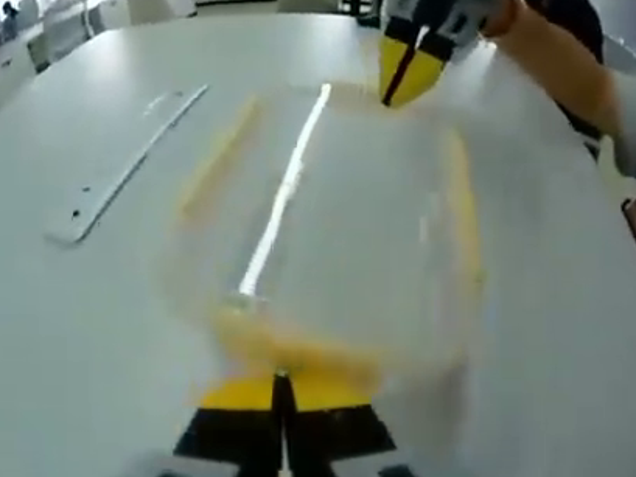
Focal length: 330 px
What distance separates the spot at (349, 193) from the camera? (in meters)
I'd say 0.272 meters.
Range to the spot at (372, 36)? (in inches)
Close to 22.3 inches.
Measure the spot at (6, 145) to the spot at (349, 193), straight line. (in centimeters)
Approximately 54.9 centimeters.
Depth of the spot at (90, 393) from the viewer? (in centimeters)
I'd estimate 15.4 centimeters.
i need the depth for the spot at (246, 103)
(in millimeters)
Close to 369 millimeters.
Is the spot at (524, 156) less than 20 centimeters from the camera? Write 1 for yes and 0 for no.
0
